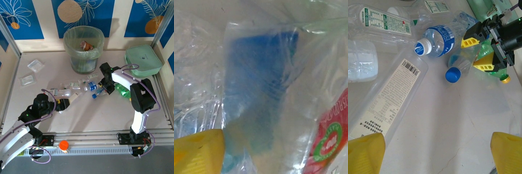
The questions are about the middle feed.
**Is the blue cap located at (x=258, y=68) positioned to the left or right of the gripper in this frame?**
Left

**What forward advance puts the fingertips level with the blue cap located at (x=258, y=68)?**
0.7 cm

